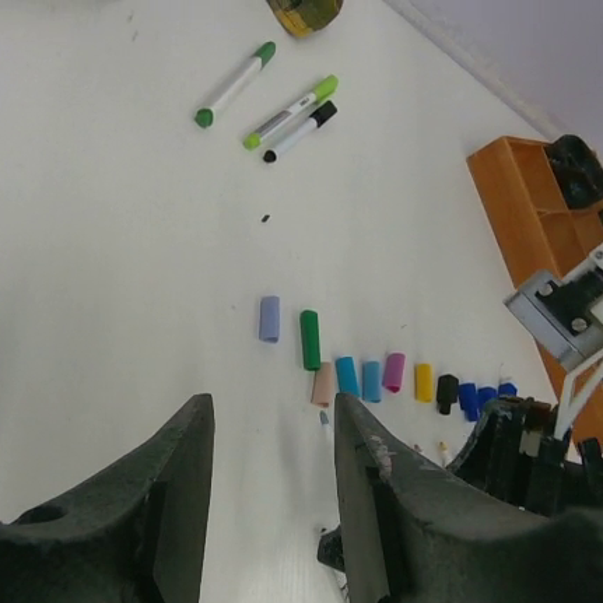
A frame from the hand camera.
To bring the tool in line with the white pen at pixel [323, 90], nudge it right.
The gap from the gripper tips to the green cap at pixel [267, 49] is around 38.4 centimeters.
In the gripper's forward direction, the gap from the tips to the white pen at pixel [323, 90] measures 38.1 centimeters.
